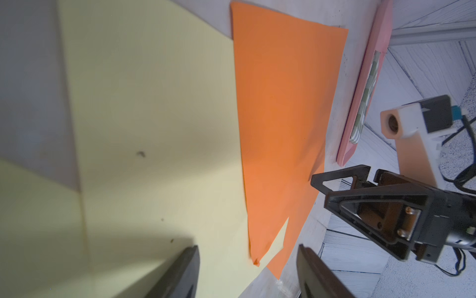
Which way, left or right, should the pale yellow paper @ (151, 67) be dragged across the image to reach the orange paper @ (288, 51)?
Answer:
right
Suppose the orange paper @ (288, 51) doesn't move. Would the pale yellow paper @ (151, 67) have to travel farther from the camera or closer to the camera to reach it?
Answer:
farther
